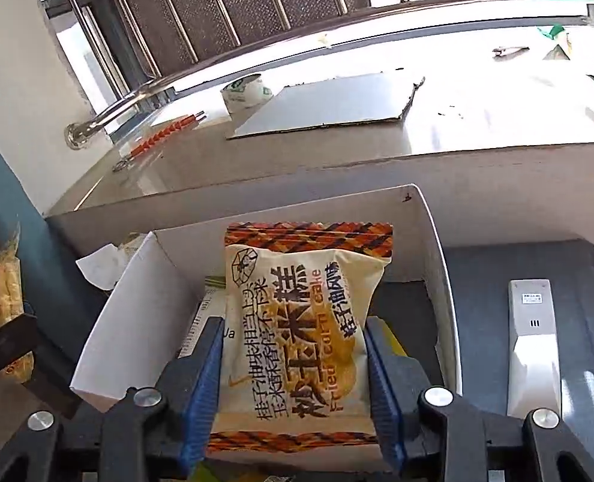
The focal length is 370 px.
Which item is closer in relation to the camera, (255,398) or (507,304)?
(255,398)

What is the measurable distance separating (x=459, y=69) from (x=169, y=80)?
0.70 meters

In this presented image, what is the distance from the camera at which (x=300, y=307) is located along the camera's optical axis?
0.366ft

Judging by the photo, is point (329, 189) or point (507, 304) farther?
point (329, 189)

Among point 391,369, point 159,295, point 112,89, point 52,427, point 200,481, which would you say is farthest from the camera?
point 112,89

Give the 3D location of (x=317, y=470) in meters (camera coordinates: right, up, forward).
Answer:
(0.017, -0.183, 0.254)

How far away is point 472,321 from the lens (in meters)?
0.32

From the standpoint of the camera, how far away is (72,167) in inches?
28.86

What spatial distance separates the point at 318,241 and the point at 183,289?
0.34 metres

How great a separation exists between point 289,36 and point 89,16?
0.57 metres

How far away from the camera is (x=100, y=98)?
817 millimetres

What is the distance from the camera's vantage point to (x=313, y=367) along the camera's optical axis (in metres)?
0.10

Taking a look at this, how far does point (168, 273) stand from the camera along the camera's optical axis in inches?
16.06

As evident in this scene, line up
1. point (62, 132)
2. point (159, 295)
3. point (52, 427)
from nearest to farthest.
point (52, 427)
point (159, 295)
point (62, 132)

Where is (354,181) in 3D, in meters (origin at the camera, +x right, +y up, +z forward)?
(0.060, 0.061, 0.375)

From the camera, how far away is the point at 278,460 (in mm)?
244

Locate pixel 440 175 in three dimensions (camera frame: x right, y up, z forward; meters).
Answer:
(0.142, 0.064, 0.343)

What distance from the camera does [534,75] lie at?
1.328 ft

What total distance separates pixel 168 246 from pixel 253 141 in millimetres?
201

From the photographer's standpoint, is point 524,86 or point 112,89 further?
point 112,89

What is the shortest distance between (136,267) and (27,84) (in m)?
0.61

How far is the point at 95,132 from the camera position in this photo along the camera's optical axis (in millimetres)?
757

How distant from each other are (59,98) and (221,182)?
0.59 meters
